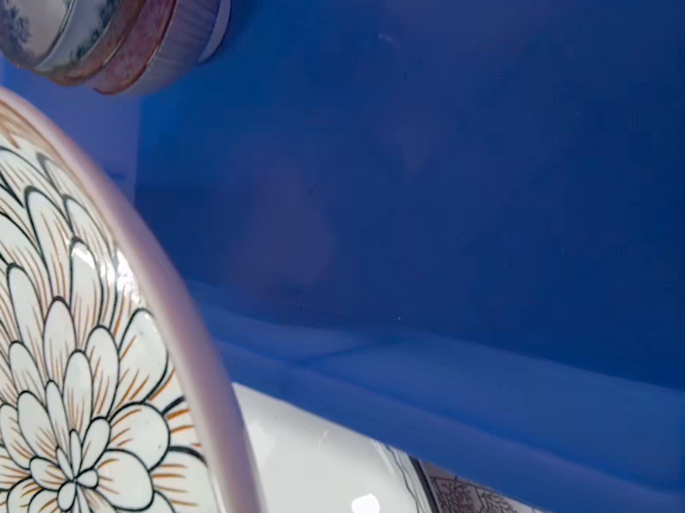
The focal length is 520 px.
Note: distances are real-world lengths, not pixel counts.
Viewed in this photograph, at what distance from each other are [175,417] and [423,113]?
0.545 feet

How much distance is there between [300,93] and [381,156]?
0.062 metres

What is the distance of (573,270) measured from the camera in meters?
0.200

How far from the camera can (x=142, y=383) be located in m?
0.130

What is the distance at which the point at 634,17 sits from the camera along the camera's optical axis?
0.196 meters

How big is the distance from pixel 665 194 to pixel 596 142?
0.027 meters

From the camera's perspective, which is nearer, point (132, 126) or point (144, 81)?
point (144, 81)

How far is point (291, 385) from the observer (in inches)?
6.02

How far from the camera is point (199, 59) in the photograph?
32.0cm

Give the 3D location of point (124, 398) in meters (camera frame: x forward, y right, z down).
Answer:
(0.134, -0.060, 0.036)

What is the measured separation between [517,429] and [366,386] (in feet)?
0.125

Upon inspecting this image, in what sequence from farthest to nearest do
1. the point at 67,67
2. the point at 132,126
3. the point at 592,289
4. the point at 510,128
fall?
the point at 132,126 → the point at 67,67 → the point at 510,128 → the point at 592,289

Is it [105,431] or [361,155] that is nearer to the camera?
[105,431]

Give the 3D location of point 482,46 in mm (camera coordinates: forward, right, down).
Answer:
(225, 53, -76)

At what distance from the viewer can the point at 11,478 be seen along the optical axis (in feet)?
0.538

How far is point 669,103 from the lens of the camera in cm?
18.8

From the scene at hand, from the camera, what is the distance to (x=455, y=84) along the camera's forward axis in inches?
9.08

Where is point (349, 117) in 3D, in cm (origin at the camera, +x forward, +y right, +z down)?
(26.1, 0.1, -6.1)

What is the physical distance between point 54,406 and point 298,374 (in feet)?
0.258

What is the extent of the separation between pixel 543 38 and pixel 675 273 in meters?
0.091

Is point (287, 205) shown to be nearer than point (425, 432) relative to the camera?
No

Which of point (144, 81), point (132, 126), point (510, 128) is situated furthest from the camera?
point (132, 126)

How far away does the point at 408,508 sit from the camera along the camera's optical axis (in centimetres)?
23.0
